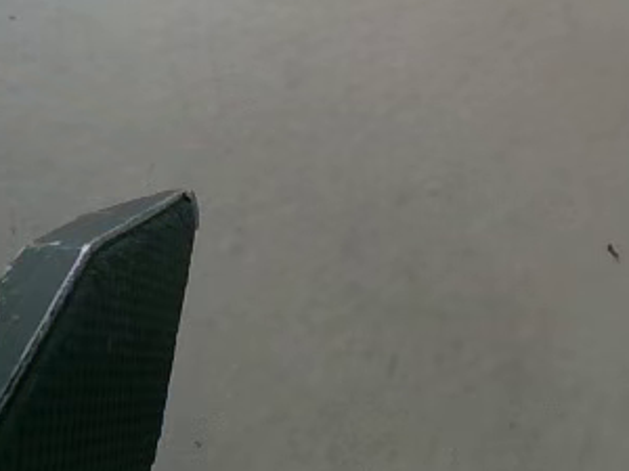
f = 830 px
Pixel (531, 371) and pixel (453, 97): which is further from the camera? Return JSON.
Answer:
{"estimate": "pixel (453, 97)"}
Can you tell me which is farther away, pixel (38, 266) or pixel (166, 124)? Return JSON.
Answer:
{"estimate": "pixel (166, 124)"}
Let me know the depth of pixel (66, 21). Measure in centimeters. Return JSON.
Answer:
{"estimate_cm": 17}
What depth would a depth sensor at the camera report for pixel (263, 51) in centimeters? Return JSON.
Answer:
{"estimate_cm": 17}
Estimate how far from the lens pixel (592, 212) is. Measure in centimeters. Return JSON.
Answer:
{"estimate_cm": 16}
Tell me how far it is between pixel (38, 266) and pixel (592, 212). Measure in centimeters. Return JSON.
Answer:
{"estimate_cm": 12}
